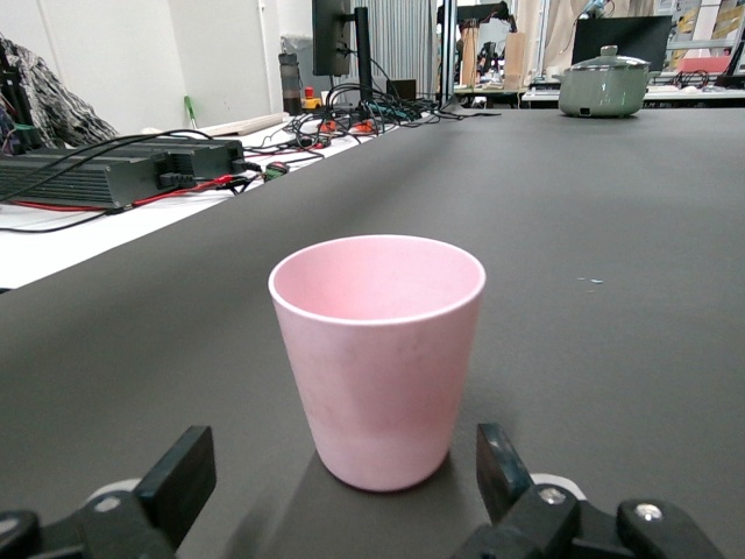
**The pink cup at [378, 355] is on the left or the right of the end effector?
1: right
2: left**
1: right

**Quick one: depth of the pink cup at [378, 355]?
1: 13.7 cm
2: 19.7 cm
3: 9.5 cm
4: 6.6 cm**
1: 13.7 cm

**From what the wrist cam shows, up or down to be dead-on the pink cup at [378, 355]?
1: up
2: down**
1: up

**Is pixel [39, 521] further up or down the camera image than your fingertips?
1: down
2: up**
1: down

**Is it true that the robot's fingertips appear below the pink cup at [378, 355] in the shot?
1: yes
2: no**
1: yes

